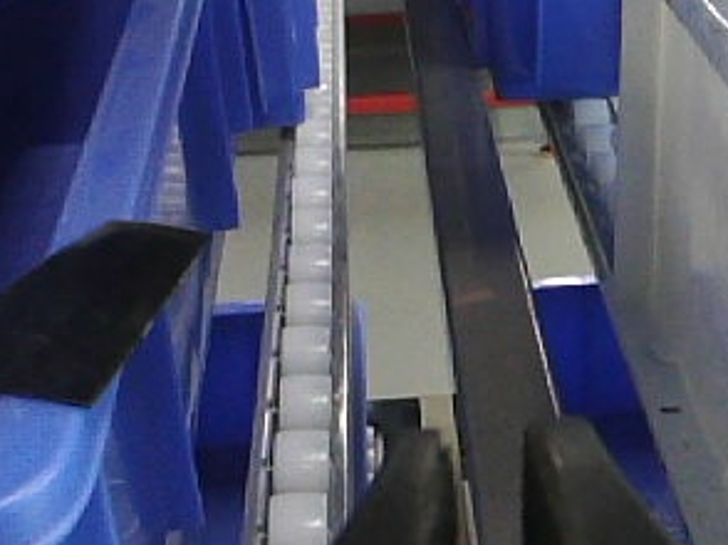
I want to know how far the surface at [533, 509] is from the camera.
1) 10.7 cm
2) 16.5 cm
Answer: 1)
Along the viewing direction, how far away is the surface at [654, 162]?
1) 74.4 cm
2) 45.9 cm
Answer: 2)
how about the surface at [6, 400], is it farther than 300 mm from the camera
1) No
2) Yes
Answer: 1)
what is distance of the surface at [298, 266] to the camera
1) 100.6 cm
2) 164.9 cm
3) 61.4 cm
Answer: 3)
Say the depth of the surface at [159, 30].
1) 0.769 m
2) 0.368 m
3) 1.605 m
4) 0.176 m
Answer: 2)
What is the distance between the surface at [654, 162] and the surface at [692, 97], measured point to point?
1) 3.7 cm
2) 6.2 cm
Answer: 2)
